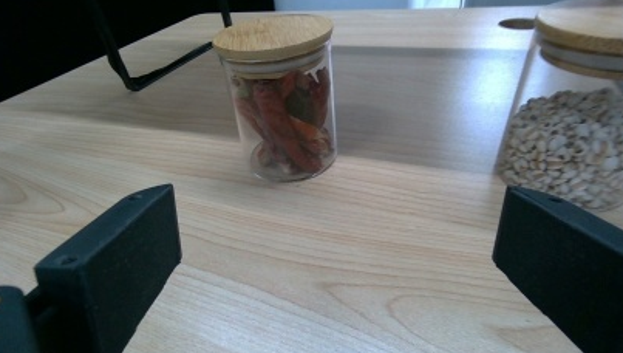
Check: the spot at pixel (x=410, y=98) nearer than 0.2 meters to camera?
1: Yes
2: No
2
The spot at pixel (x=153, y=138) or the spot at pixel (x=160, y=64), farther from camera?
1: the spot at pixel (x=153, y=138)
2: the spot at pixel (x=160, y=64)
2
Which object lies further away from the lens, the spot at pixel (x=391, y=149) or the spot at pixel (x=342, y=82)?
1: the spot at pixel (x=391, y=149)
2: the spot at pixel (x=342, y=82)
2
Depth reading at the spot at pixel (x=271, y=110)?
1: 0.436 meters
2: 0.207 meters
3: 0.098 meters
2
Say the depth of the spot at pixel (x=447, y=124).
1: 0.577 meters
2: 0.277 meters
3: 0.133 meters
2
